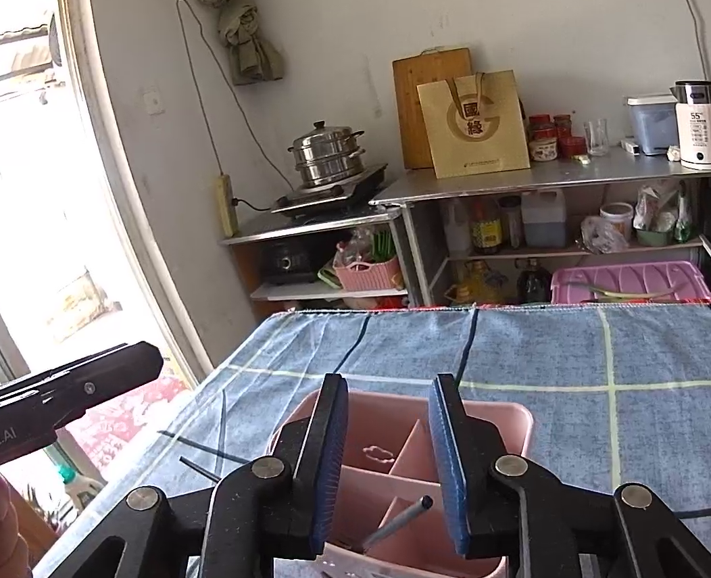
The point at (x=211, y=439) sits 46.3 centimeters from the camera.
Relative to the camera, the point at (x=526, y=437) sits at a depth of 18.8 centimeters.
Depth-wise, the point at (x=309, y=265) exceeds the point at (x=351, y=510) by 133.6 centimeters.
